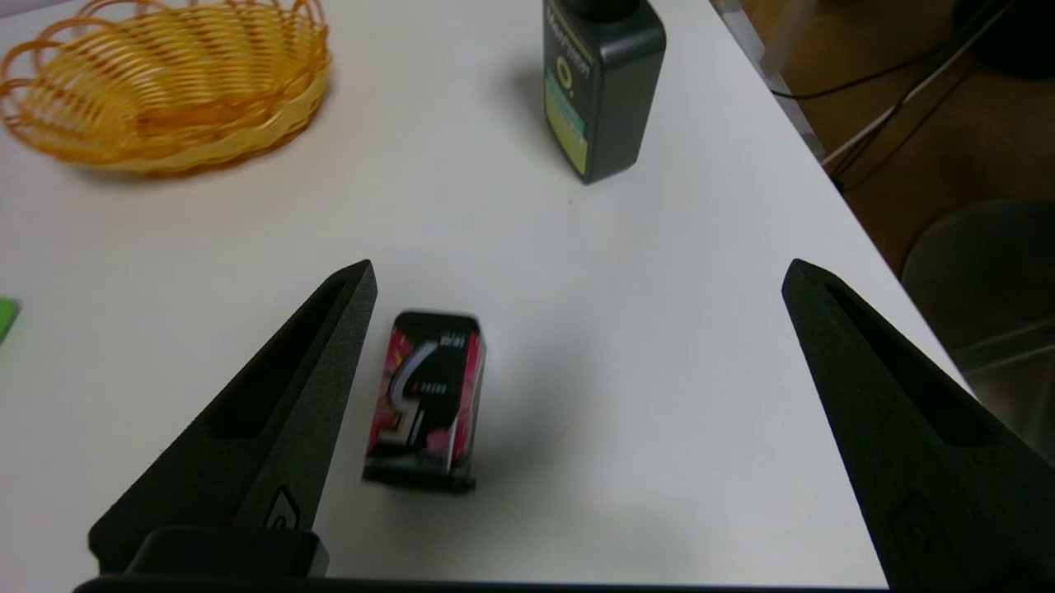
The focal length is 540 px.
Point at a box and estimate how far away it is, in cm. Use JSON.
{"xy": [426, 400], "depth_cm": 22.5}
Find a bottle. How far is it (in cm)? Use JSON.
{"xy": [600, 91], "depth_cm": 23.7}
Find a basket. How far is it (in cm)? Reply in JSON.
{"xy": [160, 87], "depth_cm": 32.7}
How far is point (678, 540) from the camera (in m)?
0.246
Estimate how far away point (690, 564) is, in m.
0.242
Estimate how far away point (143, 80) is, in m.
0.324
